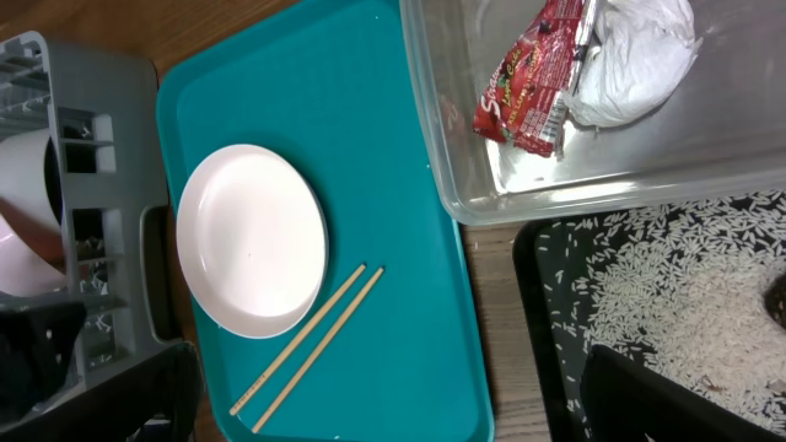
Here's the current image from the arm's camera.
(1) Give the fingertip-relative position of the white tissue @ [640, 66], gripper frame. [millimeters] Number only. Positive means right and up and forward.
Solution: (141, 57, 168)
(2) In which direction and by how much should the end effector translate sideways to align with the red wrapper @ [520, 114]? [millimeters] Number only. Count right as positive.
Solution: 88
(3) Where does the white plate @ [252, 237] sit laterally compared with the fingertips? [millimeters] Number only. Use signs: + is right.
Solution: -141
(4) in gripper-cam coordinates, is the red wrapper @ [520, 114] an up move or a down move?
Solution: up
(5) How much further along its pointing direction must the tool tip go to reach the level of the red wrapper @ [520, 114]? [millimeters] Number only.
Solution: 206
